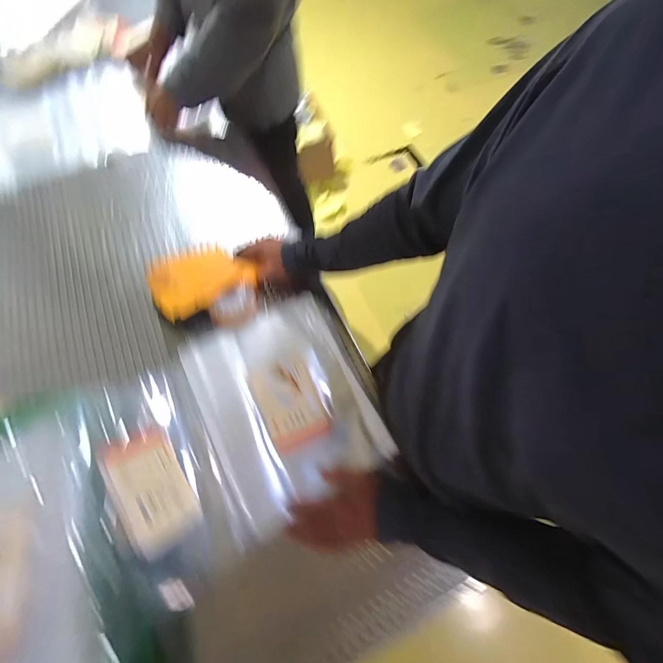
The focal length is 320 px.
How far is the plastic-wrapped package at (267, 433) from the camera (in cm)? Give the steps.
Edges: (201, 336), (274, 533)
Physical size ≈ 35.5 cm
Apparent size = √((274 - 201)² + (533 - 336)²) = 210 px
Distance = focal length · physical size / apparent size = 320 · 35.5 / 210 = 54.1 cm
